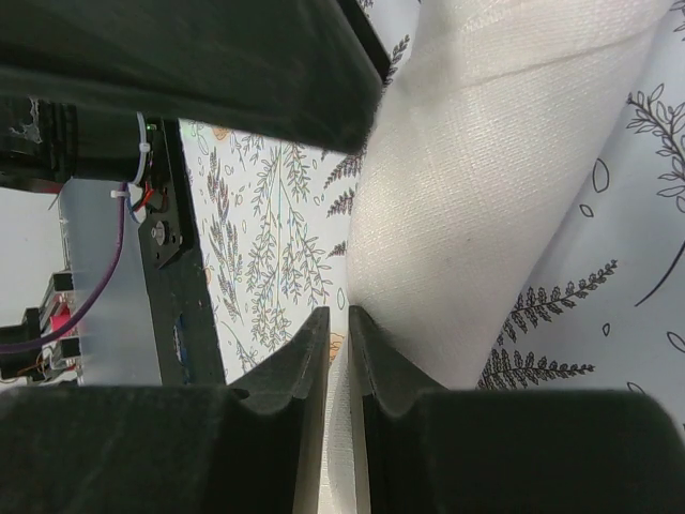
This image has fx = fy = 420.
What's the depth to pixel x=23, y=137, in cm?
25.9 cm

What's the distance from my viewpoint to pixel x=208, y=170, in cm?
27.8 cm

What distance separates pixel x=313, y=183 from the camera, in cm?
19.5 cm

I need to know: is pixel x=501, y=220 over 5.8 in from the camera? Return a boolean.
false

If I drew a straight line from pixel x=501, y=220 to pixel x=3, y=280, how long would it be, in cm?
228.6 cm

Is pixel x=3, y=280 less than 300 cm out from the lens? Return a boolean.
true

